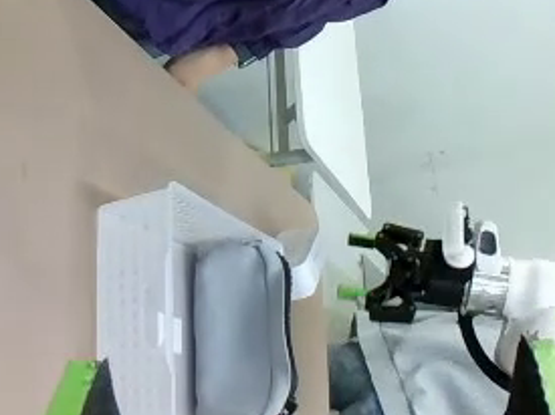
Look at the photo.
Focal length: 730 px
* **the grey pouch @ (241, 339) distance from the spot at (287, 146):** 34.0 inches
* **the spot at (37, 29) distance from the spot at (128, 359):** 10.7 inches
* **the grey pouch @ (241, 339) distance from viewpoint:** 28.6 inches
